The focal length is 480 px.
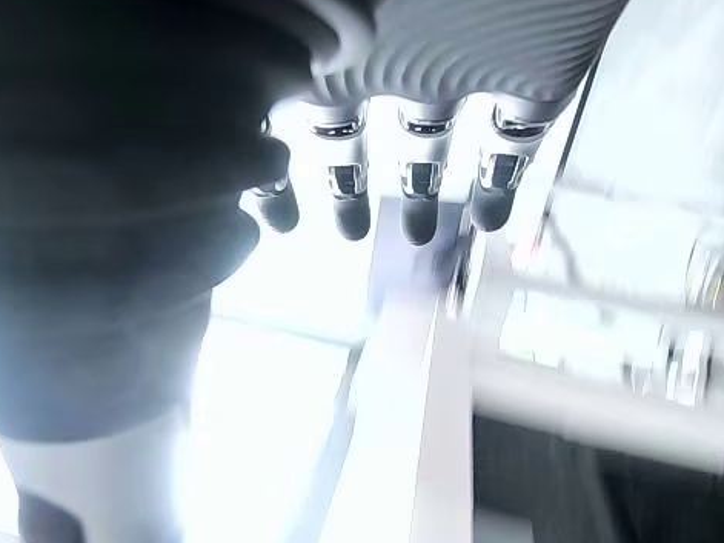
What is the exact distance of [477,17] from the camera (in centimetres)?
8.1

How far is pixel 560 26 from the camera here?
0.087m

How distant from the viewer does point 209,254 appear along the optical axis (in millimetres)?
67

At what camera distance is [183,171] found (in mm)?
60

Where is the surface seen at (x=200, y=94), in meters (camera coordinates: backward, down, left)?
(-0.059, -0.020, 0.019)

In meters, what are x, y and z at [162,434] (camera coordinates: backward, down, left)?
(-0.081, 0.027, 0.033)

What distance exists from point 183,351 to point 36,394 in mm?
18

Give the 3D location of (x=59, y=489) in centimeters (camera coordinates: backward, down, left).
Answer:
(-7.6, 3.4, 4.7)

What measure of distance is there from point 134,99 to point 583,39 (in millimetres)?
77

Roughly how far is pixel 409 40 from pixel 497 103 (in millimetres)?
50

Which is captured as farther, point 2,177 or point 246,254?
point 246,254

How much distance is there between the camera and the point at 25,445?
0.067m

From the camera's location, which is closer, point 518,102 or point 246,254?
point 246,254

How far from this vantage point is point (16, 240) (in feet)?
0.179

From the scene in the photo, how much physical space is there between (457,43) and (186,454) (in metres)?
0.086

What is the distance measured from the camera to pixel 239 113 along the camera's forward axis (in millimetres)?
62

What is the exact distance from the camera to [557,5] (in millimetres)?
82

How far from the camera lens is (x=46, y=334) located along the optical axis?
5.8cm

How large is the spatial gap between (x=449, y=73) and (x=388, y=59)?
0.053 ft

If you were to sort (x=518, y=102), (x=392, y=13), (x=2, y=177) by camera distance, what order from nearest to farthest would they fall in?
(x=2, y=177)
(x=392, y=13)
(x=518, y=102)

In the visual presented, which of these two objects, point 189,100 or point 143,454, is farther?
point 143,454

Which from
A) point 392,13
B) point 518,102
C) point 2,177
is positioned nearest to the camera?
point 2,177

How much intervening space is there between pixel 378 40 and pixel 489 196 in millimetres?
99
